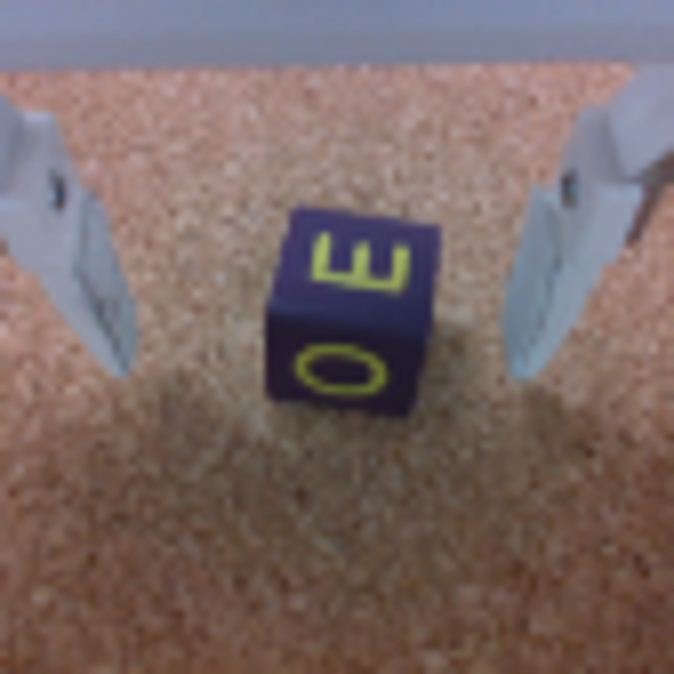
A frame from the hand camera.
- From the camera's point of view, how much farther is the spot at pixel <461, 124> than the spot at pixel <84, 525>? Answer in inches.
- 3.5 in
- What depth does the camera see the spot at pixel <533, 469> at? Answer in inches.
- 7.7 in
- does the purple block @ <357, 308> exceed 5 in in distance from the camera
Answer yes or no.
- yes
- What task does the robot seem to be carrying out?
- The gripper seems to be positioned to pick up a small block.
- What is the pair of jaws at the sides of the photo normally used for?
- Gripping and holding objects
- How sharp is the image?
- The image is blurry and looks low in resolution.
